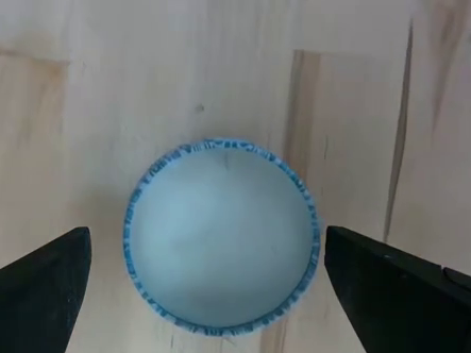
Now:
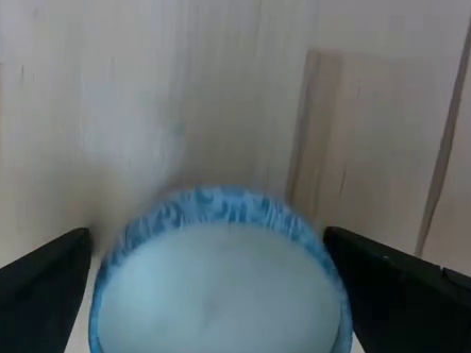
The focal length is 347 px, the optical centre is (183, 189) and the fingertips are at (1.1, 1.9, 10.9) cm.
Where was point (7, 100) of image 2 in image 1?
[71, 88]
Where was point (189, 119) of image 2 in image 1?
[207, 104]
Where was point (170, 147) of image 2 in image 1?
[192, 126]
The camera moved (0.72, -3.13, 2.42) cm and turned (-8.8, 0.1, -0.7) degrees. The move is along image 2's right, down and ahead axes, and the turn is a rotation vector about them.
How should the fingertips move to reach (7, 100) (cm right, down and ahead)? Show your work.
Match in image 1: (71, 88)
Lens distortion: small
Without the rotation = (71, 88) rotated by (8.8, -0.1, 0.7) degrees = (65, 25)
Parallax in y = 25 - 100 = -75 px
Pixels from centre = 25 - 189 = -164 px
Depth = (focal length * move down - pixels from centre * move ahead) / parallax = (347 * (-3.13) - (-164) * 2.42) / (-75) = (-1086.11 - (-396.88)) / (-75) = -689.23 / (-75) = 9.2 cm
Right of the camera = (x - centre x) * depth / focal length = (7 - 183) * 9.2 / 347 = -4.7 cm
Down from the camera = (y - centre y) * depth / focal length = (100 - 189) * 9.2 / 347 = -2.4 cm
From the fingertips = (right, down, depth) - fingertips = (-4.7, -2.4, 9.2) - (1.1, 1.9, 10.9) = (-5.8, -4.3, -1.7) cm
If I closed now, would that point be between the fingertips? no
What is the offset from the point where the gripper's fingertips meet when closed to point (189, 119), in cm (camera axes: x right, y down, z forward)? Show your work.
Match in image 1: (207, 104)
Lens distortion: small
Without the rotation = (207, 104) rotated by (8.8, -0.1, 0.7) degrees = (209, 45)
Parallax in y = 45 - 119 = -74 px
Pixels from centre = 45 - 189 = -144 px
Depth = (focal length * move down - pixels from centre * move ahead) / parallax = (347 * (-3.13) - (-144) * 2.42) / (-74) = (-1086.11 - (-348.48)) / (-74) = -737.63 / (-74) = 10.0 cm
Right of the camera = (x - centre x) * depth / focal length = (189 - 183) * 10.0 / 347 = 0.2 cm
Down from the camera = (y - centre y) * depth / focal length = (119 - 189) * 10.0 / 347 = -2.0 cm
From the fingertips = (right, down, depth) - fingertips = (0.2, -2.0, 10.0) - (1.1, 1.9, 10.9) = (-0.9, -3.9, -0.9) cm
If I closed now, would that point be between the fingertips? no
